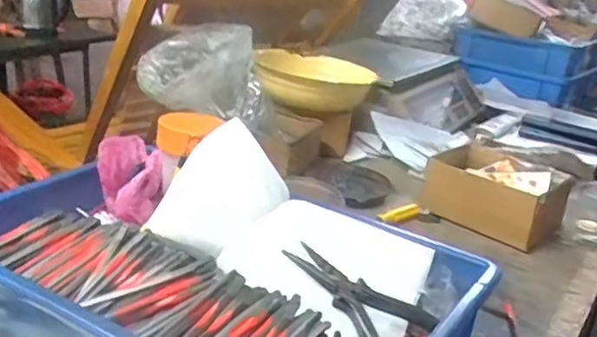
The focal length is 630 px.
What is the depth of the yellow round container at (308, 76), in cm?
98.0
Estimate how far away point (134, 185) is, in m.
0.628
